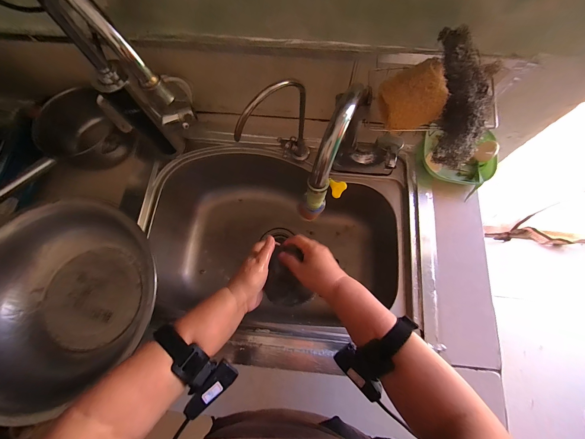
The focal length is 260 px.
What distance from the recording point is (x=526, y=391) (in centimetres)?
113.1

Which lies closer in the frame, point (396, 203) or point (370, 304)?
point (370, 304)

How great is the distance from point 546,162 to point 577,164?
11.7 cm

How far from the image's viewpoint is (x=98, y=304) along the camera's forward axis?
48.0cm

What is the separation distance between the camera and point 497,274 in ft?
4.616

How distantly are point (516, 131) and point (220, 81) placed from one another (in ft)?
2.242

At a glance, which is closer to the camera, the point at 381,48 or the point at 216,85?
the point at 381,48

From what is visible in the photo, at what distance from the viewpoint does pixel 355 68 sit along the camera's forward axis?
45.7cm

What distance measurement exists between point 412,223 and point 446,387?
316 mm

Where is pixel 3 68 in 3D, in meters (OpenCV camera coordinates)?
(-0.708, -0.371, 0.631)

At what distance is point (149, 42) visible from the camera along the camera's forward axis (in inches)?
17.30

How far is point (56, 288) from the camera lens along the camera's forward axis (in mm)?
489

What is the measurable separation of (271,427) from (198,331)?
0.152m

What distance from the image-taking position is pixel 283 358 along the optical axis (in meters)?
0.443

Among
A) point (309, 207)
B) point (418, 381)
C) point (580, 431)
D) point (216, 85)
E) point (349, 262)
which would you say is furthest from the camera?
point (580, 431)

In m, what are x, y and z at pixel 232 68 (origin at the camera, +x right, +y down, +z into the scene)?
(-0.124, -0.315, 0.535)

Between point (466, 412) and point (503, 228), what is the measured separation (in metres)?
1.325

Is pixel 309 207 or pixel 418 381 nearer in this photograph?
pixel 418 381

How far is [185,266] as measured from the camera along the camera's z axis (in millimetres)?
658

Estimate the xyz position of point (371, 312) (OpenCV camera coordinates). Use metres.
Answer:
(0.100, 0.118, 0.327)

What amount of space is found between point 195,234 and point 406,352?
0.572 m

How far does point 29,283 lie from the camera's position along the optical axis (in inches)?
18.37

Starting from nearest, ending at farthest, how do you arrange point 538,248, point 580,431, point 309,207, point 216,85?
1. point 309,207
2. point 216,85
3. point 580,431
4. point 538,248
